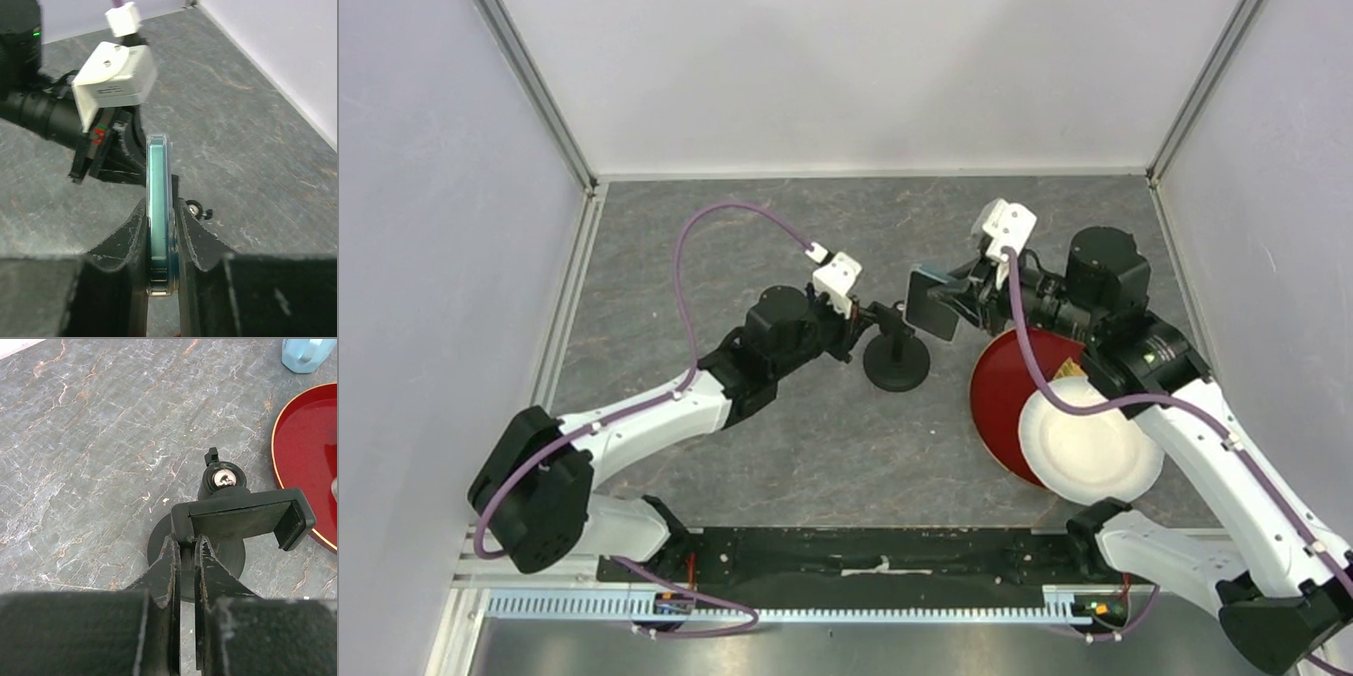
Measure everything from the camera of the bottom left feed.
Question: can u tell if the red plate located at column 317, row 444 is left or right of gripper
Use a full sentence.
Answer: Relative to the gripper, the red plate located at column 317, row 444 is on the right.

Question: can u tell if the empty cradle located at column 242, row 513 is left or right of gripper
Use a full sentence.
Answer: Relative to the gripper, the empty cradle located at column 242, row 513 is on the right.

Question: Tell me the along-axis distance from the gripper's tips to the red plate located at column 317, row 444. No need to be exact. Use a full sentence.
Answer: The red plate located at column 317, row 444 lies ahead of the gripper tips, along the gripper axis, by 25 centimetres.

